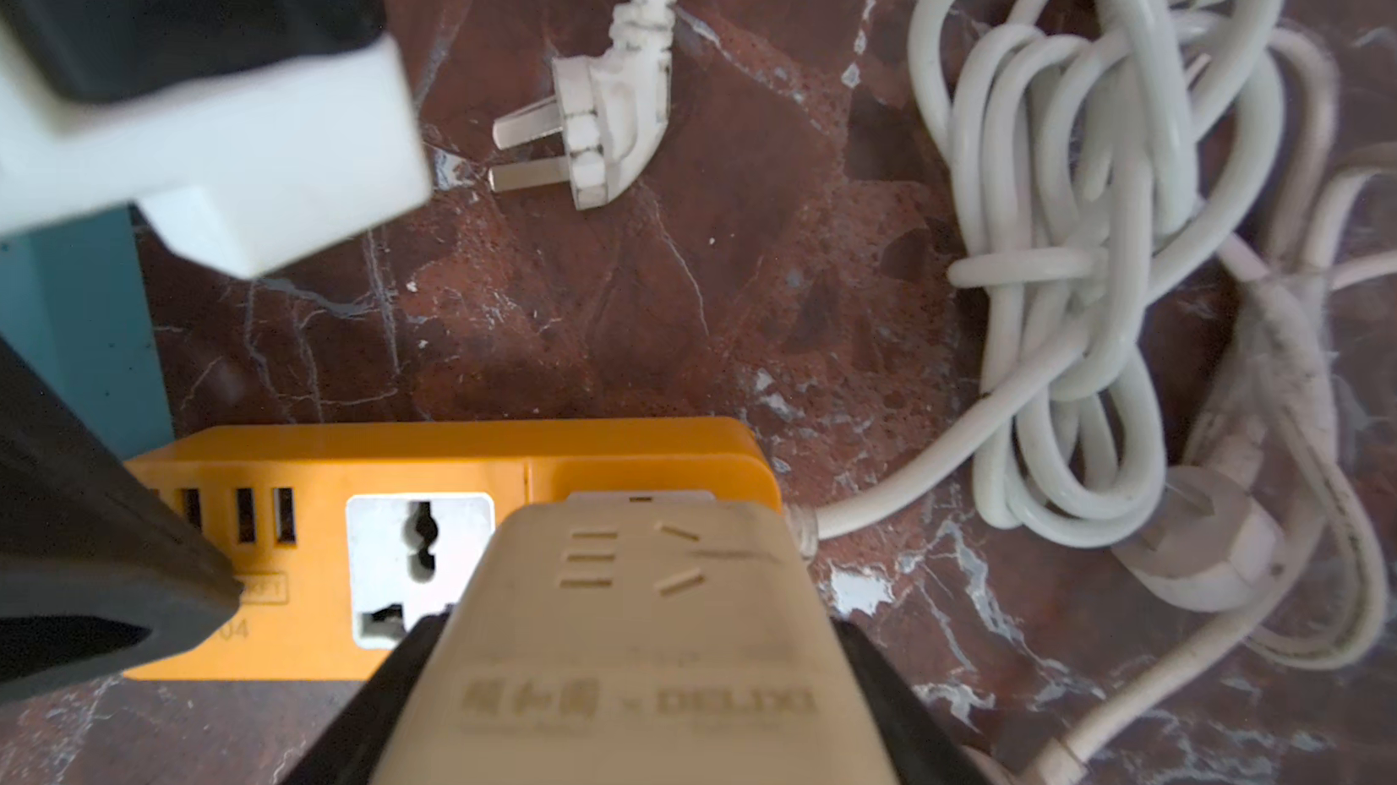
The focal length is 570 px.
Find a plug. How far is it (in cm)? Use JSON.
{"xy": [603, 110], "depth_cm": 13.3}
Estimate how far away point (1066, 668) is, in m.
0.19
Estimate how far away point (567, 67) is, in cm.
13.4
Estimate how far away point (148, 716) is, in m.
0.16
